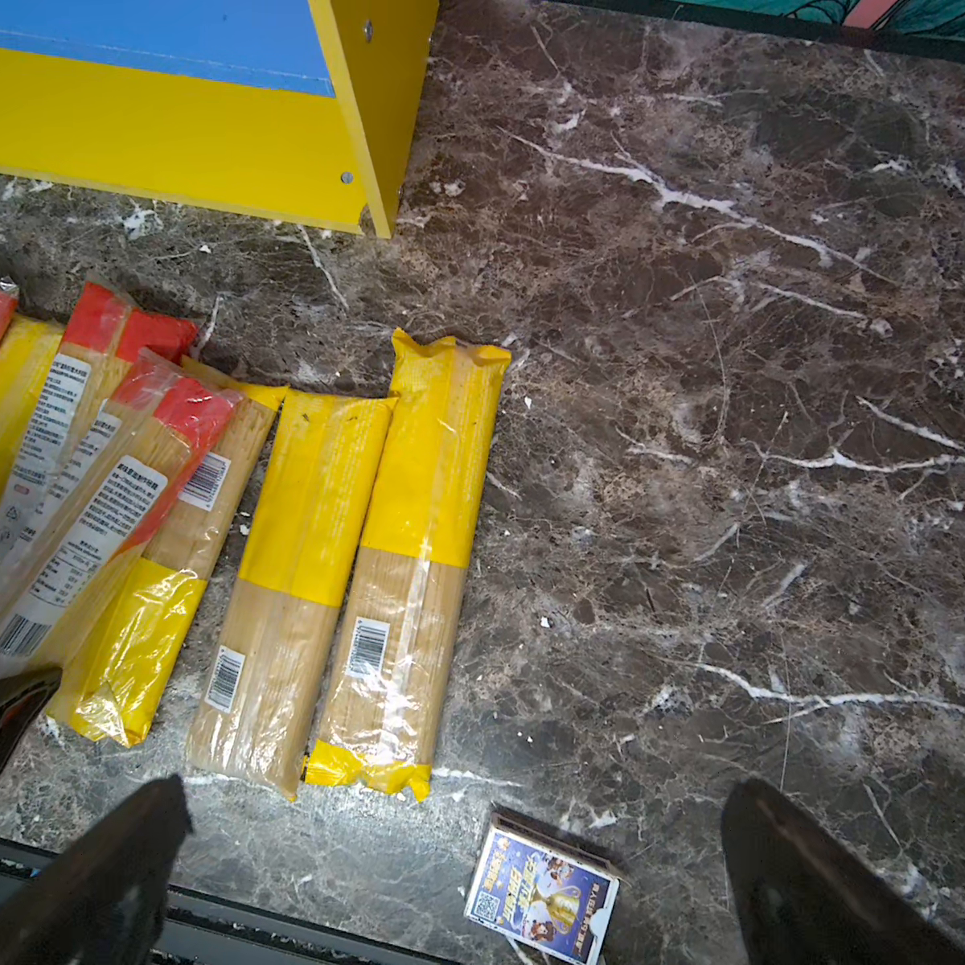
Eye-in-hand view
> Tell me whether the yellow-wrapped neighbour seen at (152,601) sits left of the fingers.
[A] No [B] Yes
[B]
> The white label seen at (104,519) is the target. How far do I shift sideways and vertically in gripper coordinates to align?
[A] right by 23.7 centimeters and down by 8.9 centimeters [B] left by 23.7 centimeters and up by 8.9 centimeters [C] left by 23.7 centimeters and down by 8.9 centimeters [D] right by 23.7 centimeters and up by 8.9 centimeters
[C]
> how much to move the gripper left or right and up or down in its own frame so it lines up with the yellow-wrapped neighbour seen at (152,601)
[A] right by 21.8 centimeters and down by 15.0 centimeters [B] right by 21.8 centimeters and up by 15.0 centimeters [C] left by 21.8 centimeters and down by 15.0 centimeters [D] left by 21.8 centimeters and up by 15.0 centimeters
[C]
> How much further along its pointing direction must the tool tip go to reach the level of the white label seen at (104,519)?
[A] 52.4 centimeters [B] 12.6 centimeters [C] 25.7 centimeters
[C]
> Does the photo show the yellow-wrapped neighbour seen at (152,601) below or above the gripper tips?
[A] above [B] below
[A]
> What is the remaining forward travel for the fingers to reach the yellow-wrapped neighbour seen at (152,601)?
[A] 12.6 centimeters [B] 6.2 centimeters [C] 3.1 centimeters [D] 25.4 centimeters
[D]
